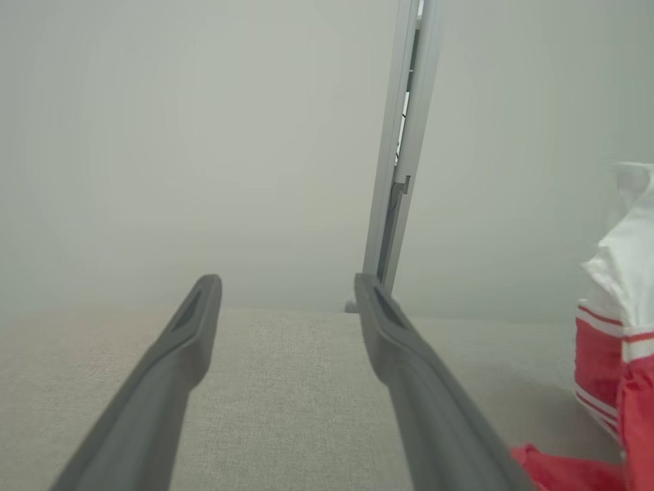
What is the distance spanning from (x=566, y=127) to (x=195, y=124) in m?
0.659

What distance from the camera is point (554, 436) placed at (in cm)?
26.7

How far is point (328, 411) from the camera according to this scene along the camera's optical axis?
0.267m

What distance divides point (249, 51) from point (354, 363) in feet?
1.707

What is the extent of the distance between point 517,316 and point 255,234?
1.959 ft

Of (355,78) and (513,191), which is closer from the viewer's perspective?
(355,78)

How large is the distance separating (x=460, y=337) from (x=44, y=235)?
80.9cm

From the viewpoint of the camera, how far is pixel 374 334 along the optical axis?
85 mm

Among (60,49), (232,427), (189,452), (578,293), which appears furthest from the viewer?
(578,293)

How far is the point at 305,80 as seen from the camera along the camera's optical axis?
57.9 centimetres

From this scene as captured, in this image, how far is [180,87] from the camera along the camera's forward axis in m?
0.570

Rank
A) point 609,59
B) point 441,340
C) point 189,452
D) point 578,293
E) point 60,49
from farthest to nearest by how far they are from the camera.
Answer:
point 578,293, point 609,59, point 60,49, point 441,340, point 189,452

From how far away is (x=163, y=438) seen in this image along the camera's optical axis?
58 millimetres

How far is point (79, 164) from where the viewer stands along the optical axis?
0.604 meters

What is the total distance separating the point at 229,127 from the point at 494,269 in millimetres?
599

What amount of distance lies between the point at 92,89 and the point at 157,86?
0.120m

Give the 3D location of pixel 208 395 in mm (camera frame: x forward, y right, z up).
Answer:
(269, -100, -128)

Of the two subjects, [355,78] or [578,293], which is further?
[578,293]

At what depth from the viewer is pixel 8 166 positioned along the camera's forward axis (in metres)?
0.596

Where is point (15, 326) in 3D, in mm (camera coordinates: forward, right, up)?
(347, -368, -95)

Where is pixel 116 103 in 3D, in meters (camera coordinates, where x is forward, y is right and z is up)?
(0.571, -0.380, 0.257)

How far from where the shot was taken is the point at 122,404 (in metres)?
0.057

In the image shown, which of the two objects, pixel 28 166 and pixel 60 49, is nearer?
pixel 60 49
